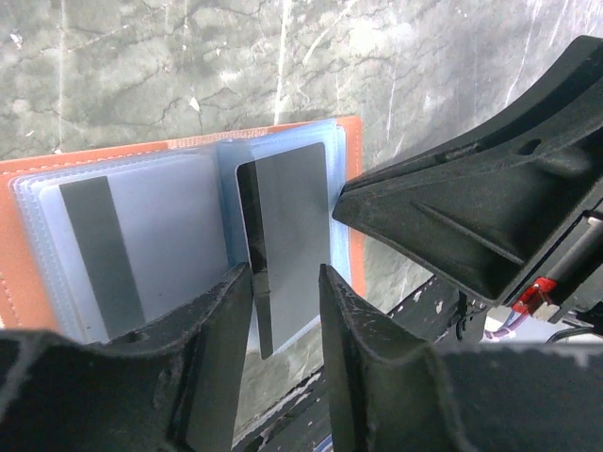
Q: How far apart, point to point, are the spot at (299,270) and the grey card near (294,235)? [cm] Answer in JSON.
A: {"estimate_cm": 1.8}
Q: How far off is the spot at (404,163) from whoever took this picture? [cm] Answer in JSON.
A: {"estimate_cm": 16.7}
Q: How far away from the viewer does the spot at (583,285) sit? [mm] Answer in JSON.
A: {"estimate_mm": 136}
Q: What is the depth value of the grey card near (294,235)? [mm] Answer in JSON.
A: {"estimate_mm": 161}
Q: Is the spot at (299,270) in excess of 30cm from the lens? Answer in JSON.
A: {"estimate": false}
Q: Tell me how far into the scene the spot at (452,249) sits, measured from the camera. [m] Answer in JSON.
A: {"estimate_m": 0.161}
